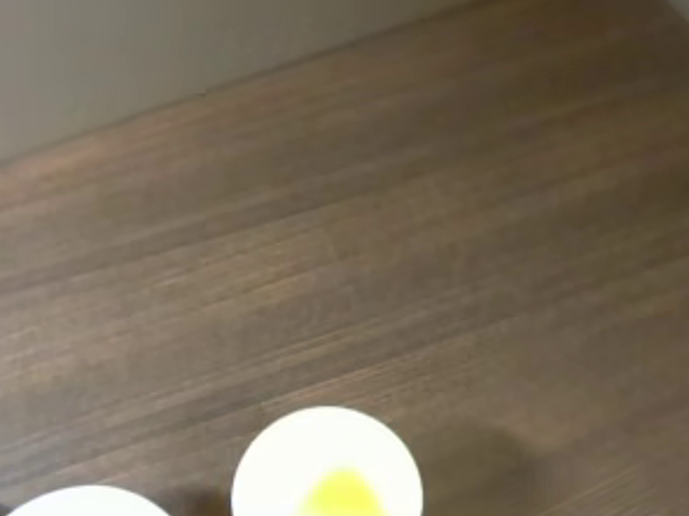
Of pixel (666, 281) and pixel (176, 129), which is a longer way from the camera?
Pixel (176, 129)
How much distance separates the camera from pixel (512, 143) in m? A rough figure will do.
Approx. 0.52 m
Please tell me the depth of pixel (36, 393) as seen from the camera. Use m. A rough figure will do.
Approx. 0.43 m
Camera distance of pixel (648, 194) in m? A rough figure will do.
Approx. 0.49 m
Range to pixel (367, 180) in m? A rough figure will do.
Approx. 0.51 m
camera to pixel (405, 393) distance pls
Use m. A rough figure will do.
Approx. 0.42 m
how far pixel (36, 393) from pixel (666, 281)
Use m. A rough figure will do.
Approx. 0.38 m
